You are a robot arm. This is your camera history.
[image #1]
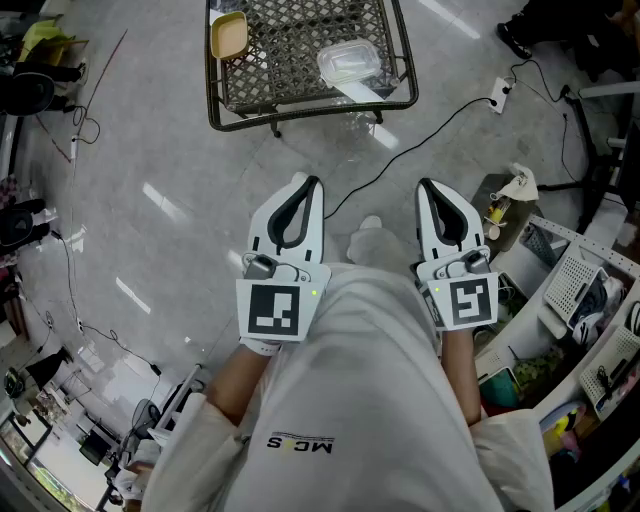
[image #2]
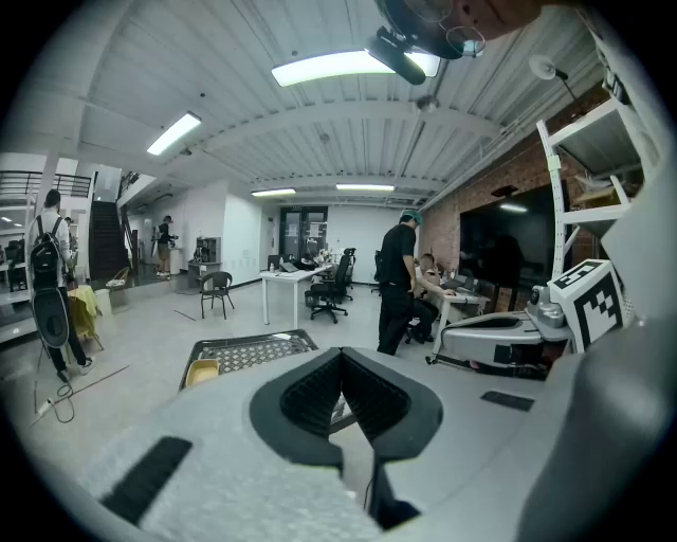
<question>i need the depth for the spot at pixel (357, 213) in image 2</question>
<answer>4.96 m</answer>
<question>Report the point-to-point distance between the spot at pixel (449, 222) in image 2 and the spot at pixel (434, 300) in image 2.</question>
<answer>1.59 m</answer>
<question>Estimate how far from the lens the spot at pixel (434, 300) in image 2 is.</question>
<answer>2.90 m</answer>
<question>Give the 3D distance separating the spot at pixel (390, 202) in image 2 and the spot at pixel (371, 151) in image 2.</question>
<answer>2.34 m</answer>
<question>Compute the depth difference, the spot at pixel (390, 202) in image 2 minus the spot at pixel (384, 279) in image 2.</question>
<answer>3.00 m</answer>
